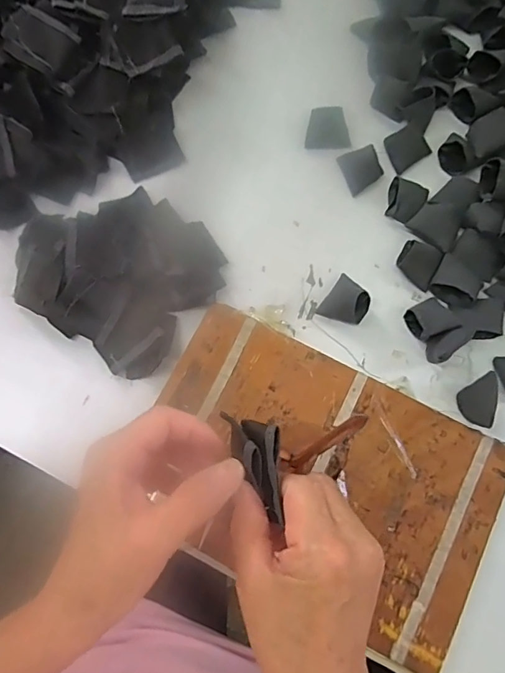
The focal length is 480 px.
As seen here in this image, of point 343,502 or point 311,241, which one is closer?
point 343,502

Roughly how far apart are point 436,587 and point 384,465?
0.092m

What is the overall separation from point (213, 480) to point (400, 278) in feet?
0.916

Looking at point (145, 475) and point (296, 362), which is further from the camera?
point (296, 362)

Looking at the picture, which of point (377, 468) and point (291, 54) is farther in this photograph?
point (291, 54)

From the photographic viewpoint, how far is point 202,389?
0.391 meters

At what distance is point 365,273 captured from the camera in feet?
1.424

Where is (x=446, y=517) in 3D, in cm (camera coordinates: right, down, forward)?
(14.8, 13.8, 36.8)

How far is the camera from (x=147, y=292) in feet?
1.338

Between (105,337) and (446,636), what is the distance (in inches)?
13.46

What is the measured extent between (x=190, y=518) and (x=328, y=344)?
0.230 m

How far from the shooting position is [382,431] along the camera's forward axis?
15.11 inches

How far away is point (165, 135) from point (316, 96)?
0.158 meters

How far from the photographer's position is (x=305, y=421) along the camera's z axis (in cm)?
38.7

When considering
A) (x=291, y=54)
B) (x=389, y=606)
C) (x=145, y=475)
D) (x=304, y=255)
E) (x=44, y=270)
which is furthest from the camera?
(x=291, y=54)

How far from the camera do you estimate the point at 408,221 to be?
436 mm

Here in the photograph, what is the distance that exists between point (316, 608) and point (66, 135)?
0.418 metres

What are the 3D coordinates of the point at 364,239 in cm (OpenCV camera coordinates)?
(10.2, -8.9, 44.3)

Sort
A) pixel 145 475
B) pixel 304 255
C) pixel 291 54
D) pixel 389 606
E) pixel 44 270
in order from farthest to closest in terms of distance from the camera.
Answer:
pixel 291 54 > pixel 304 255 > pixel 44 270 > pixel 389 606 > pixel 145 475

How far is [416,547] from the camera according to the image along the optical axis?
0.362 metres

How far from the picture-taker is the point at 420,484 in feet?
1.226

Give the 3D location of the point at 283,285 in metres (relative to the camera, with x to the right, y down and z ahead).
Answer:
(0.028, -0.045, 0.429)

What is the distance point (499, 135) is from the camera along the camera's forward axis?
0.441 m
